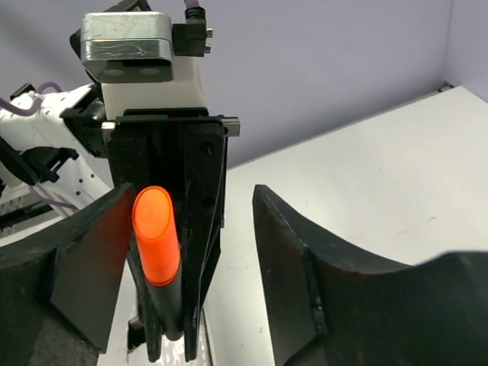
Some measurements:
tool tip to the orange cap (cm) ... 2
